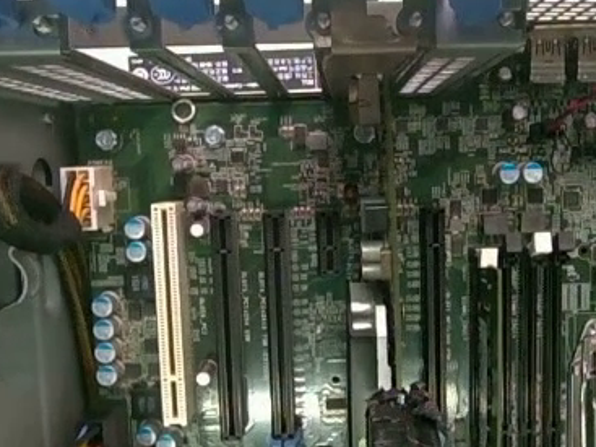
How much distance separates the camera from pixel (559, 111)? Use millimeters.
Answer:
244 mm from the camera.
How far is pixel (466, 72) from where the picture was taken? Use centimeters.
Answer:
The camera is 18.0 cm from pixel (466, 72).
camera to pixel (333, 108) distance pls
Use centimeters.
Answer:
Looks like 25.2 cm.
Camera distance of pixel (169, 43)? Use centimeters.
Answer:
Close to 14.8 cm.
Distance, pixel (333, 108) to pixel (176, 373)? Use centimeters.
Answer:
That's roughly 11.9 cm.
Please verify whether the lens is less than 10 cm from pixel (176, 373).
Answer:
No.
